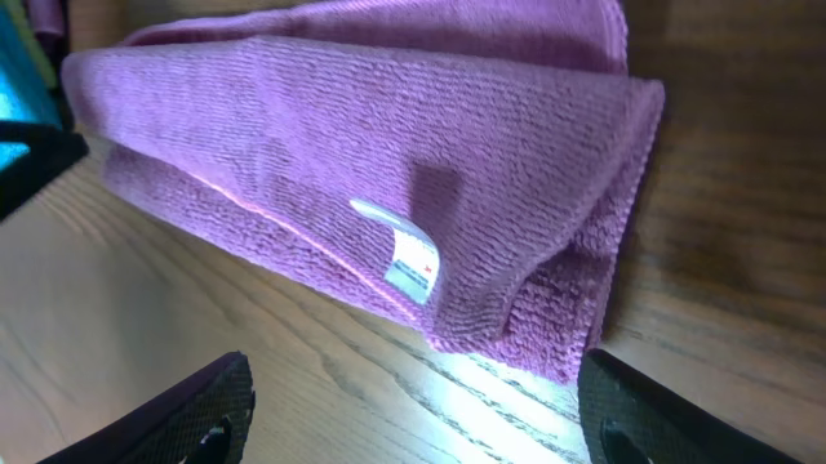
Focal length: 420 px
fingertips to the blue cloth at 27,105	412 millimeters
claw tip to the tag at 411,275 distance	40 millimeters
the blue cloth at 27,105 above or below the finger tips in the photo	above
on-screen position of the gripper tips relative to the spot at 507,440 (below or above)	above
